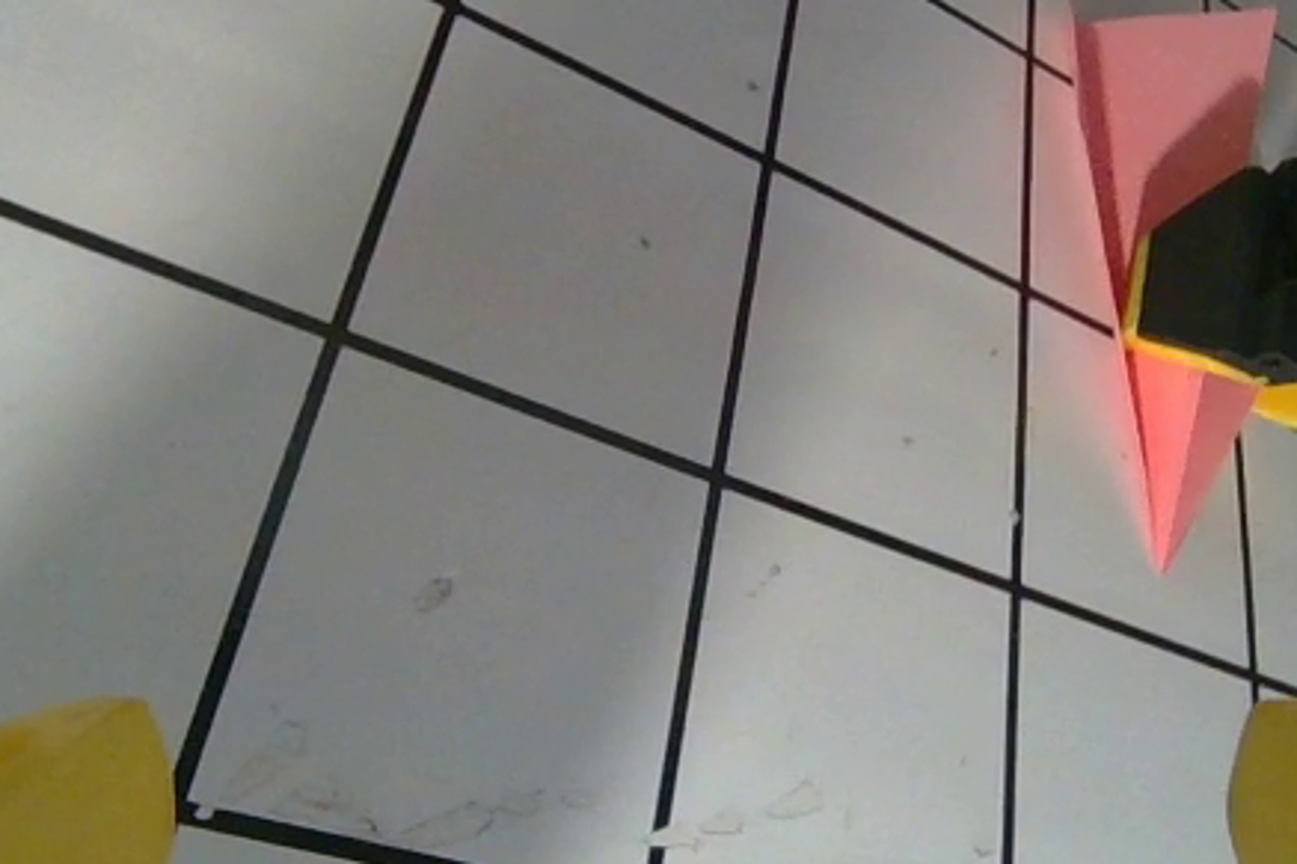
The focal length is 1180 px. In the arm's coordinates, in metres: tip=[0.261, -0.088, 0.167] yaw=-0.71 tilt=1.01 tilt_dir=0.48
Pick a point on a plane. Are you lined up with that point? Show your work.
Plane: pixel (1161, 117)
Going straight down, the gripper lands at: (257, 828)
Gap right in the image ≈ 0.261 m
Gap up in the image ≈ 0.231 m
Image right, in the arm's axes = (cos(yaw), sin(yaw)) = (cos(-0.71), sin(-0.71)) = (0.758, -0.652)
Image up, in the arm's axes = (-sin(yaw), cos(yaw)) = (0.652, 0.758)
Move = gap right × image right + gap up × image up = 0.261 × (0.758, -0.652) + 0.231 × (0.652, 0.758) = (0.348, 0.005) m
New position = tip + move = (0.261, -0.088) + (0.348, 0.005) = (0.609, -0.083) m
Distance to move = √(0.348² + 0.005²) = 0.348 m
Lined up (within 0.02 m)? 0.348 ≥ 0.02, so no
